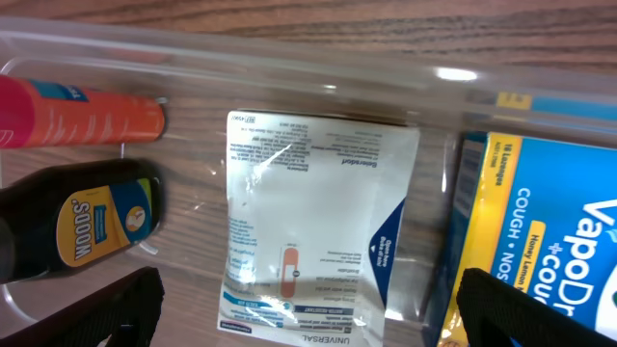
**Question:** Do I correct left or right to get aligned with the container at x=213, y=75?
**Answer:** Left.

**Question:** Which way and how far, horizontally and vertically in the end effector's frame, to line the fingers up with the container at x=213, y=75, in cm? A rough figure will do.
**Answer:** Left by 5cm and up by 5cm.

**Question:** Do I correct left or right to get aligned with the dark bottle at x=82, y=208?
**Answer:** Left.

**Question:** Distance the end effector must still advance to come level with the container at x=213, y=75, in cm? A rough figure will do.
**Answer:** 12cm.

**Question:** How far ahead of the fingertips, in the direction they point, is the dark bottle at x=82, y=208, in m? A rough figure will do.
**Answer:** 0.05m.

